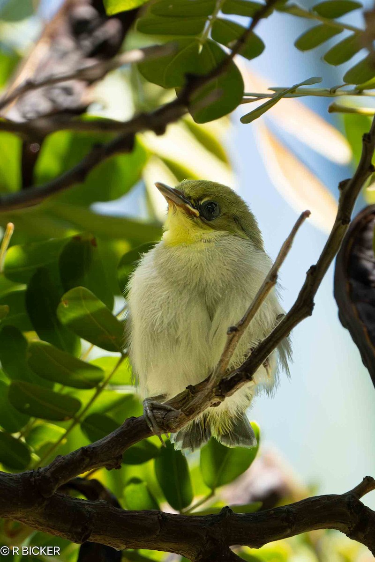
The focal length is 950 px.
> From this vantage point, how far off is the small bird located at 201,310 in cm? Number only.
30.3
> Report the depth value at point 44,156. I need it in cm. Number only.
36.0
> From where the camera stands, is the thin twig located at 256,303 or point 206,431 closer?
thin twig located at 256,303
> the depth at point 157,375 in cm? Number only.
31.7
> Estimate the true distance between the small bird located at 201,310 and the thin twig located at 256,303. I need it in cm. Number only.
6.3
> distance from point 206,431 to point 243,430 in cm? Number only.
1.7
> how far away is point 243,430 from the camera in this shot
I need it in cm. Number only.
31.1
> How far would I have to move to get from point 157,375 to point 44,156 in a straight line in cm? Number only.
10.0
